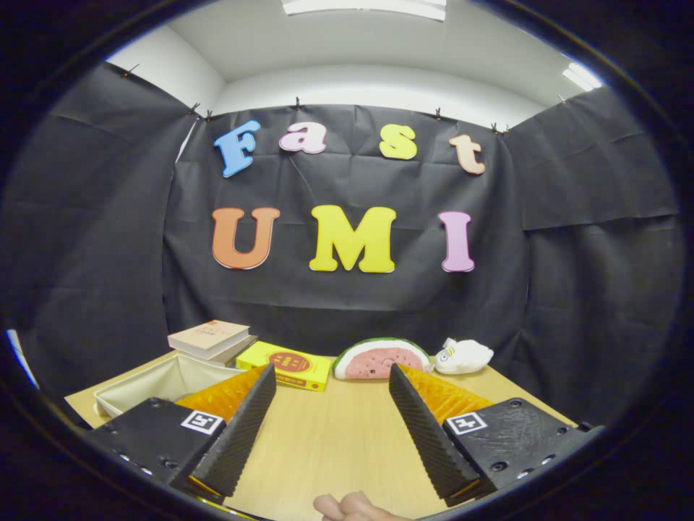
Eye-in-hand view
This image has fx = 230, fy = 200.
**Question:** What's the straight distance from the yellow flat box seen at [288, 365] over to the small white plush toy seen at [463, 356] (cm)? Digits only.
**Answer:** 53.3

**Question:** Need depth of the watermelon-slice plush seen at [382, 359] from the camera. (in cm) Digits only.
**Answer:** 62.2

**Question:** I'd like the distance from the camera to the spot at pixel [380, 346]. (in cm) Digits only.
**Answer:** 65.0

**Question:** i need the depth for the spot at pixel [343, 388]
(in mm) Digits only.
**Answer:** 574

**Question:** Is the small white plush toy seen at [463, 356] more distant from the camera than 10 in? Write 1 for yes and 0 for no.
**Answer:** 1

